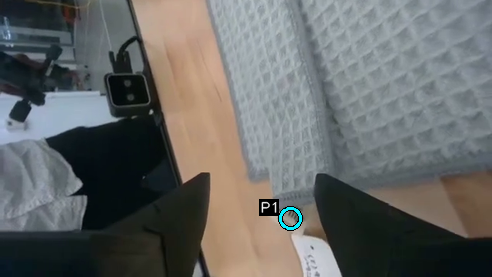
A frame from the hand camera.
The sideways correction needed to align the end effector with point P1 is 0.018 m right.
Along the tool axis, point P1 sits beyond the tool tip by 0.032 m.
